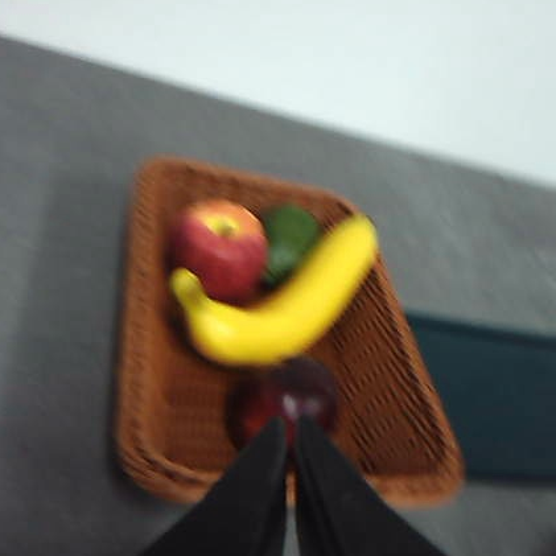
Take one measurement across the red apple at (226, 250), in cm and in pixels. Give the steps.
True size ~ 6.5 cm
Endpoints: (172, 237), (266, 260)
Apparent size = sqrt((266 - 172)**2 + (260 - 237)**2) = 97 px
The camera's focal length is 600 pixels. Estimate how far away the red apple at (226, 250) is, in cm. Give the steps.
Depth = focal length * true size / apparent size = 600 * 6.5 / 97 = 40.2 cm
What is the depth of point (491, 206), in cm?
77.0
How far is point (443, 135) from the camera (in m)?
0.811
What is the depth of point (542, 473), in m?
0.451
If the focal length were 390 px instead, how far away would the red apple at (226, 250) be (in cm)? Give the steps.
Depth = focal length * true size / apparent size = 390 * 6.5 / 97 = 26.1 cm
